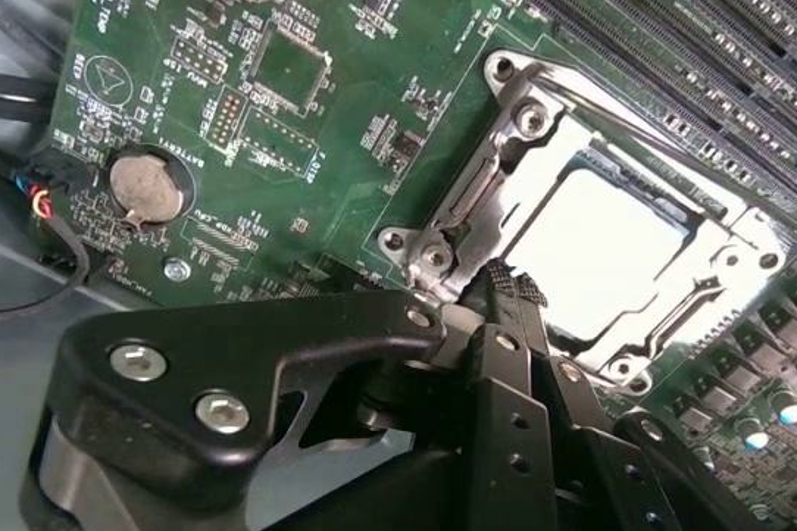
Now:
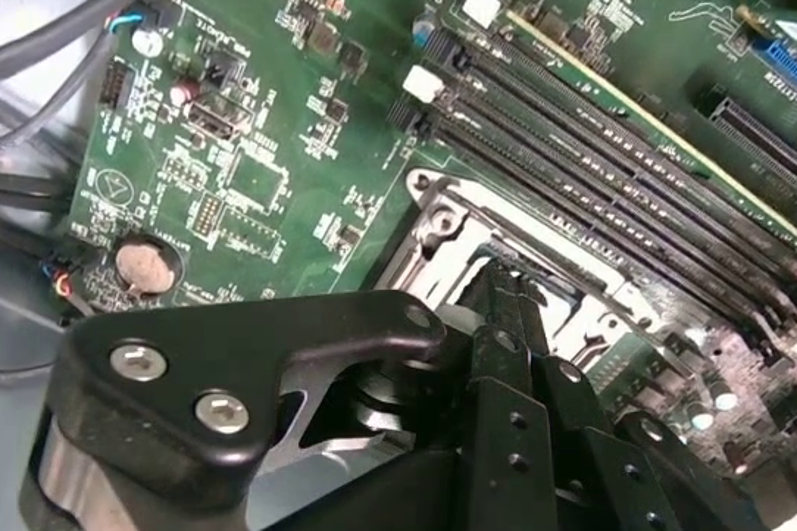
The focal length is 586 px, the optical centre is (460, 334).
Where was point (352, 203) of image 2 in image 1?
[412, 101]
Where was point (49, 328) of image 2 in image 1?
[30, 269]
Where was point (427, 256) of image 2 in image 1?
[506, 169]
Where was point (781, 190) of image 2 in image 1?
out of view
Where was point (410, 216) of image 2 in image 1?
[487, 118]
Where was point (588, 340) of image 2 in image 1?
[698, 283]
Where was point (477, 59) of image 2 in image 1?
out of view
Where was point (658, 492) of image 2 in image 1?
on the gripper
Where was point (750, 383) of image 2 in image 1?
out of view
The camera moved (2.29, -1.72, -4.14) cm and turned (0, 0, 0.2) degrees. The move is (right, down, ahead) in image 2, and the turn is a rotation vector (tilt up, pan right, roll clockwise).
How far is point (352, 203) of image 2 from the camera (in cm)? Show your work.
Match in image 1: (412, 101)
Lens distortion: small
Without the rotation = (412, 101) rotated by (0, 0, -0.2) degrees = (411, 101)
Parallax in y = 101 - 203 = -102 px
Pixels from centre = 101 - 334 = -233 px
Depth = (focal length · move down - pixels from centre · move ahead) / parallax = (586 · (-1.72) - (-233) · (-4.14)) / (-102) = (-1007.92 - 964.62) / (-102) = -1972.54 / (-102) = 19.3 cm
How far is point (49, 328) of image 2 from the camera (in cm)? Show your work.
Match in image 1: (30, 269)
Lens distortion: small
Without the rotation = (30, 269) rotated by (0, 0, -0.2) degrees = (30, 271)
Parallax in y = 271 - 328 = -57 px
Pixels from centre = 271 - 334 = -63 px
Depth = (focal length · move down - pixels from centre · move ahead) / parallax = (586 · (-1.72) - (-63) · (-4.14)) / (-57) = (-1007.92 - 260.82) / (-57) = -1268.74 / (-57) = 22.3 cm
